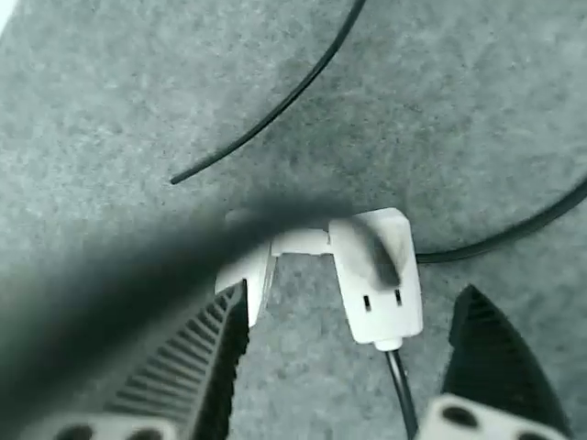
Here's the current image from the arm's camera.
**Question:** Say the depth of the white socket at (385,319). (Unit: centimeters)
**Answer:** approximately 18.0 centimeters

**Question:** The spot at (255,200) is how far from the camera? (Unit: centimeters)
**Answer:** approximately 20.5 centimeters

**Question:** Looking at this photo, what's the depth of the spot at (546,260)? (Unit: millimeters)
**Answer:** approximately 163 millimeters

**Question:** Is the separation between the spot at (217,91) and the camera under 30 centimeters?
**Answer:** yes

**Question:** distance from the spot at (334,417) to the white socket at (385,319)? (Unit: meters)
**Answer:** approximately 0.057 meters

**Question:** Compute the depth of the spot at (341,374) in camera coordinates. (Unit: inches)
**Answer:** approximately 7.6 inches

